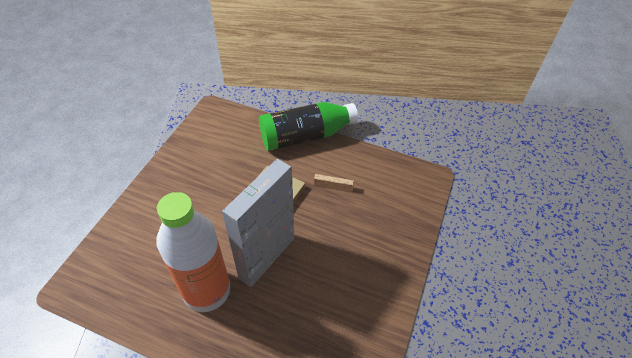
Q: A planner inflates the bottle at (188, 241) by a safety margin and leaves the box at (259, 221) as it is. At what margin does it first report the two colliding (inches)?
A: approx. 0.4 inches
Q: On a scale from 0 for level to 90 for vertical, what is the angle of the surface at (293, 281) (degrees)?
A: approx. 0 deg
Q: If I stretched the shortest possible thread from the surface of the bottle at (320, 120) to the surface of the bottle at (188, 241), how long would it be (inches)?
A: approx. 7.4 inches
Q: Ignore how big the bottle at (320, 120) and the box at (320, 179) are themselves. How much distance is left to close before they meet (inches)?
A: approx. 2.4 inches
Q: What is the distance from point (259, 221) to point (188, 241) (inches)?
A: approx. 3.1 inches
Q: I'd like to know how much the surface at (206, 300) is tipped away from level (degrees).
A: approx. 90 deg
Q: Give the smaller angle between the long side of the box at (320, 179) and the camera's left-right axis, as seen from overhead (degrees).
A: approx. 11 deg
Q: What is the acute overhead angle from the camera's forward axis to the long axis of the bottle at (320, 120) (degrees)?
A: approx. 70 deg
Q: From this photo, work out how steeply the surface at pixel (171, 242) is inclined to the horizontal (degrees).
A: approx. 66 deg
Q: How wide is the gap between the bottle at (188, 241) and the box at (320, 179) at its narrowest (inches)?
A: approx. 6.8 inches
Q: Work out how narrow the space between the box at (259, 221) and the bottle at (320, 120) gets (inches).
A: approx. 5.0 inches
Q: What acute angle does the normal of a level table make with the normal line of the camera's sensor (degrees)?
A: approx. 38 deg
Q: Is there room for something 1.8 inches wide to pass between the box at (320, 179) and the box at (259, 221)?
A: yes
